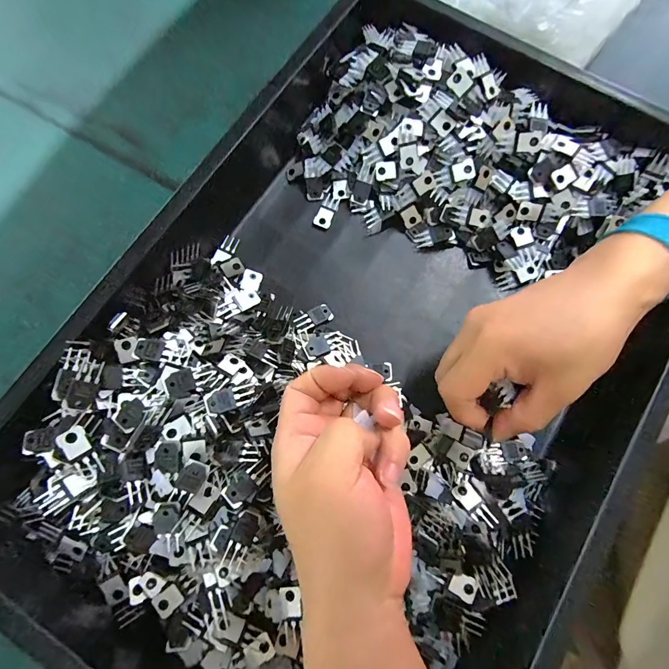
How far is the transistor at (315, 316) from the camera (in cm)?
30.9
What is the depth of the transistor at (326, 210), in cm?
33.5
